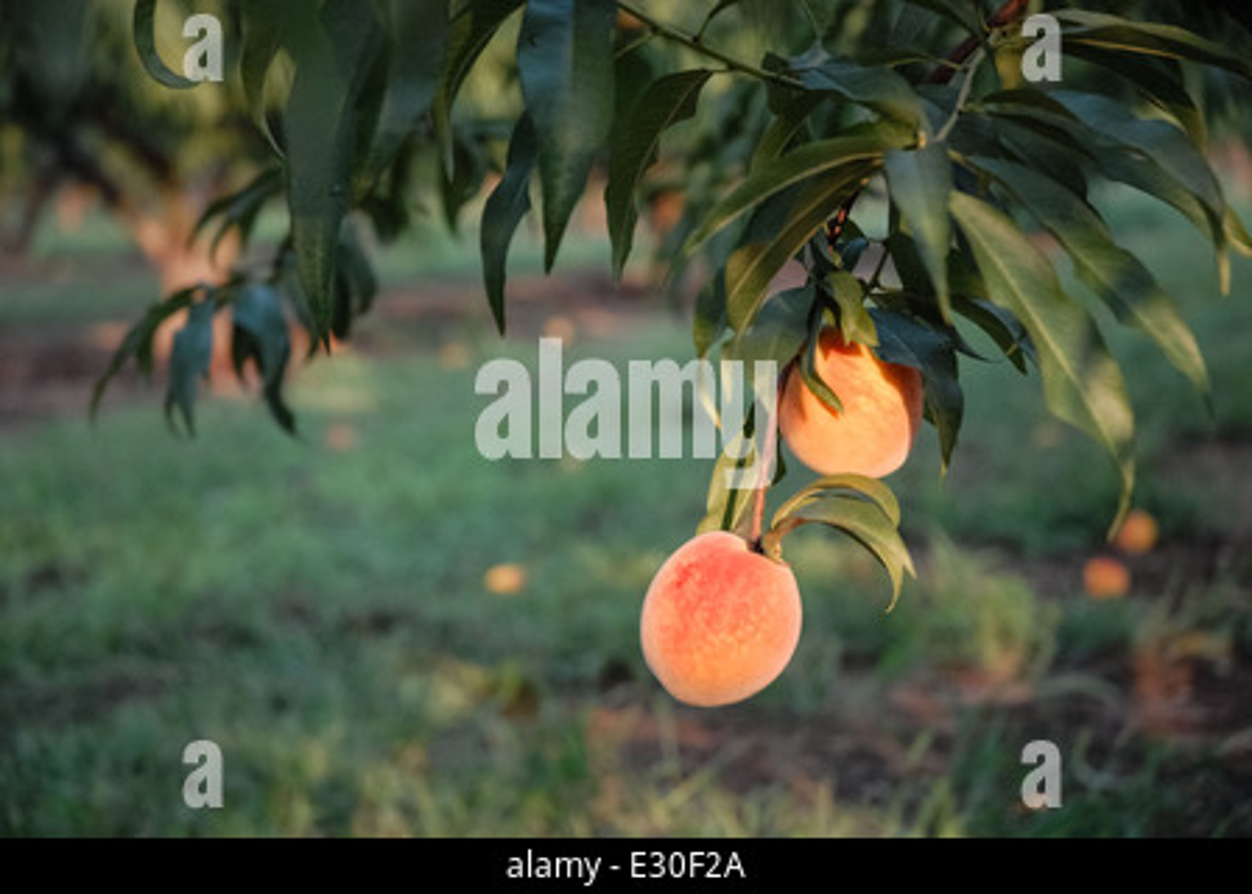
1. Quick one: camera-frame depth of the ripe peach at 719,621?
31.2 inches.
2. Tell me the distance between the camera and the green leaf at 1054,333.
25.3 inches.
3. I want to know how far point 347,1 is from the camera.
25.0 inches.
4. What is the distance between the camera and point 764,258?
27.4 inches.
